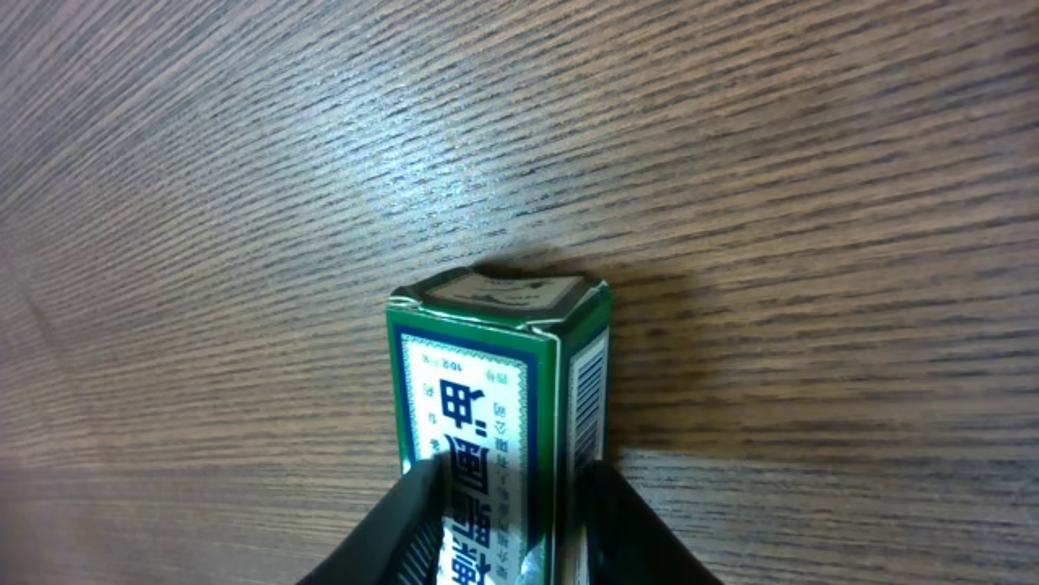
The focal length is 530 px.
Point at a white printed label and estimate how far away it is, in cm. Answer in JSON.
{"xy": [525, 293], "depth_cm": 9.0}
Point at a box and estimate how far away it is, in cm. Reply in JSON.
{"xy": [499, 340], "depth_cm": 7.7}
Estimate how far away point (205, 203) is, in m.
0.138
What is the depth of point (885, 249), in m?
0.076
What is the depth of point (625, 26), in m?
0.083
